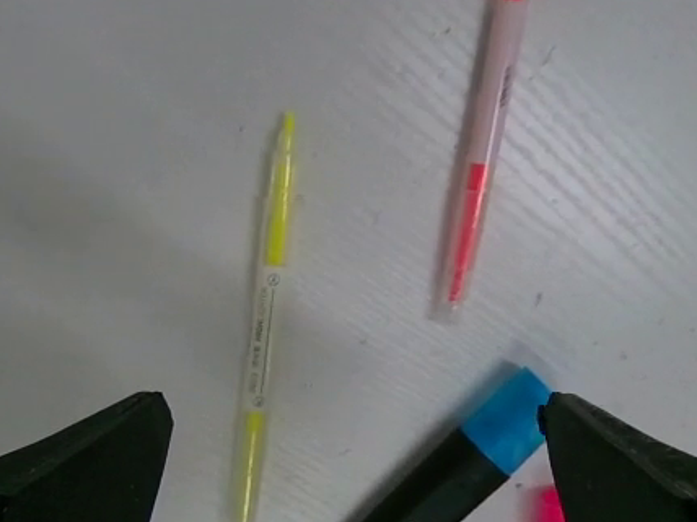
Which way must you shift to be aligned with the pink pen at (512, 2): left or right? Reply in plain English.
With respect to the fingers, the pink pen at (512, 2) is located on the right.
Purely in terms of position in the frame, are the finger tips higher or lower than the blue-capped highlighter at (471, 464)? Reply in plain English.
The finger tips are higher in the frame.
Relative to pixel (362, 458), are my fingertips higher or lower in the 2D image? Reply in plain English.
The fingertips are higher in the 2D image.
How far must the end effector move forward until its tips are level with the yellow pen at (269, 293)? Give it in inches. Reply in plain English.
Ignoring sideways offset, the yellow pen at (269, 293) is ahead of the fingertips along the gripper's axis by 2.3 in.
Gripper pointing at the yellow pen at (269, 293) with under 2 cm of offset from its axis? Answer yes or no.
no
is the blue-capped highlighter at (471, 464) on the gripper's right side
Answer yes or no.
yes
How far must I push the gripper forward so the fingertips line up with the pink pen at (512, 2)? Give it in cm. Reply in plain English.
For the fingertips to be even with the pink pen at (512, 2), the arm must advance 11.9 cm.
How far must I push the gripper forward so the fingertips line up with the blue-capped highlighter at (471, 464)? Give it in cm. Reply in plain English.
The approach-axis offset between the TCP and the blue-capped highlighter at (471, 464) is 2.3 cm.
